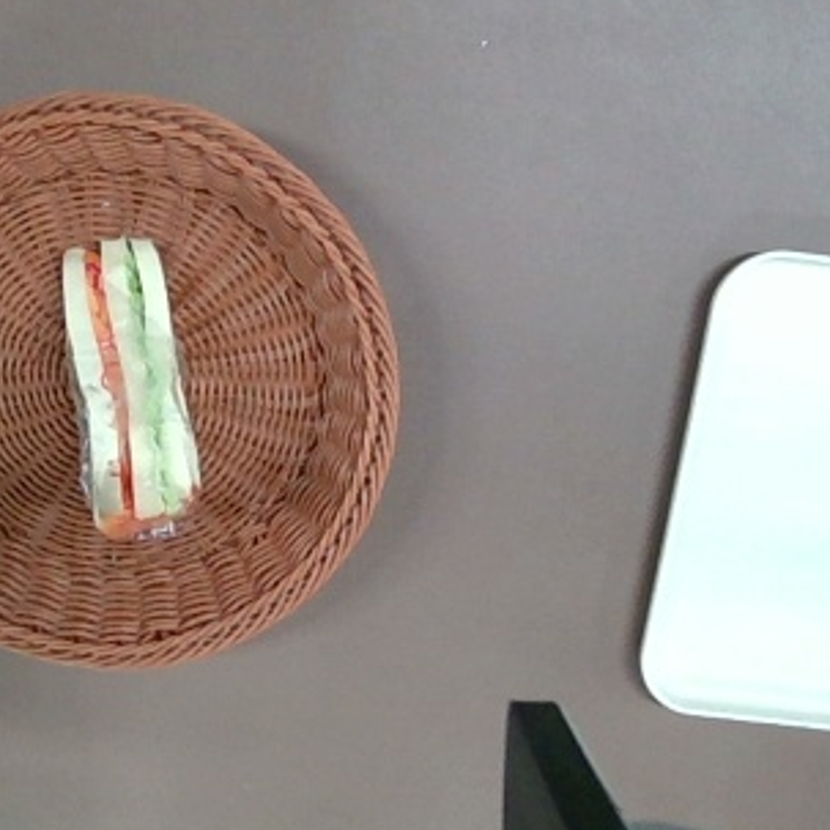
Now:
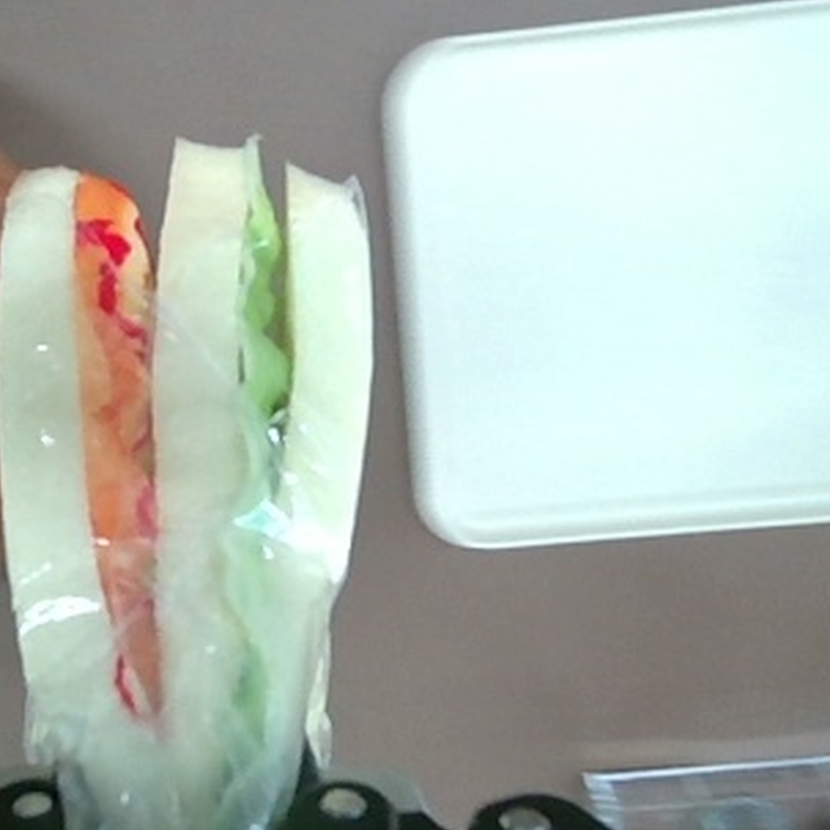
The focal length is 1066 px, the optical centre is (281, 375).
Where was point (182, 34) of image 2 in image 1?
[533, 186]
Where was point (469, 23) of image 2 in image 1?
[792, 239]
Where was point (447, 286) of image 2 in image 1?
[710, 466]
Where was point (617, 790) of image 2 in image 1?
out of view
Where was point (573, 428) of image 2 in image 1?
[787, 619]
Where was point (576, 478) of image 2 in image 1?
[777, 665]
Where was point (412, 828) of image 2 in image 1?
on the gripper
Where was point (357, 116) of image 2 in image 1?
[670, 296]
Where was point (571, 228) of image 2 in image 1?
out of view
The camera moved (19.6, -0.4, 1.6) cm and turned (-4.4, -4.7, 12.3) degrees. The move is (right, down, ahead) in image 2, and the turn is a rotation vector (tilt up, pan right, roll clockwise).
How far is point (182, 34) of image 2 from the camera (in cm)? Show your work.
Match in image 1: (533, 186)
Lens distortion: small
With the camera's turn undone = (533, 186) rotated by (4.4, 4.7, -12.3) degrees = (575, 34)
Parallax in x = 575 - 182 = 393 px
Pixels from centre = 575 - 281 = 294 px
Depth = (focal length * move right - pixels from centre * move ahead) / parallax = (1066 * 19.6 - 294 * 1.6) / 393 = (20893.6 - 470.4) / 393 = 20423.2 / 393 = 52.0 cm
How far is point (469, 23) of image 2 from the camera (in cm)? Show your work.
Match in image 1: (792, 239)
Lens distortion: small
With the camera's turn undone = (792, 239) rotated by (4.4, 4.7, -12.3) degrees = (861, 25)
Parallax in x = 861 - 469 = 392 px
Pixels from centre = 861 - 281 = 580 px
Depth = (focal length * move right - pixels from centre * move ahead) / parallax = (1066 * 19.6 - 580 * 1.6) / 392 = (20893.6 - 928) / 392 = 19965.6 / 392 = 50.9 cm
